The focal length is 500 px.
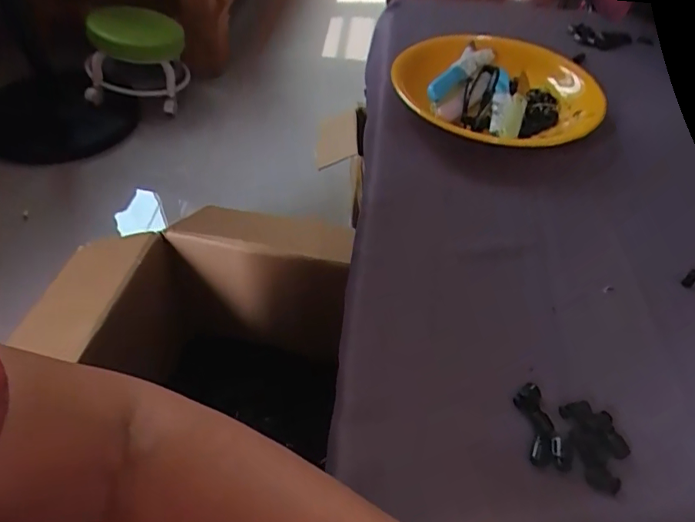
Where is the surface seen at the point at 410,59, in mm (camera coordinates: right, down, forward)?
(78, -248, 616)

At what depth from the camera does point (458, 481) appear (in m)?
0.322

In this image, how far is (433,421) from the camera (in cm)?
34.5

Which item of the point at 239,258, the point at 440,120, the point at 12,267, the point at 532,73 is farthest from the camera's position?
the point at 12,267

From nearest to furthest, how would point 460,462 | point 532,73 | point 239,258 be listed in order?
point 460,462 → point 532,73 → point 239,258

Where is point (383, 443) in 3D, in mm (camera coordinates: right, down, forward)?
(24, 123, 339)

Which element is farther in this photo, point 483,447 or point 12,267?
point 12,267

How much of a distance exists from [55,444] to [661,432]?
38.1 centimetres

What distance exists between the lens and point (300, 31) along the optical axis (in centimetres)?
232.1

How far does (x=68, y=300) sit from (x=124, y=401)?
2.128 feet

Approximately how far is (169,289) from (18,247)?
2.380 ft

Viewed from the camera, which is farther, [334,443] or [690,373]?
[690,373]

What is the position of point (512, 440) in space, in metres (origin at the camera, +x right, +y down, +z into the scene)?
(0.111, 0.121, 0.337)

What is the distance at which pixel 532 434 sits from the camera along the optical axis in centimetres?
34.0

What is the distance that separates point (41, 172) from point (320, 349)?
84.5cm

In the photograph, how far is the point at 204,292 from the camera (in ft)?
2.715

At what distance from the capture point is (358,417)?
13.78 inches

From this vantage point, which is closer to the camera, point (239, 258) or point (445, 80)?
point (445, 80)

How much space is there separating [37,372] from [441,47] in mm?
576

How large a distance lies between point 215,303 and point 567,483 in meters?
0.640

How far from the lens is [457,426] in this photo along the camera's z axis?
1.123 feet

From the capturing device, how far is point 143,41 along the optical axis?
3.537ft

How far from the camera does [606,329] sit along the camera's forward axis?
1.337 feet
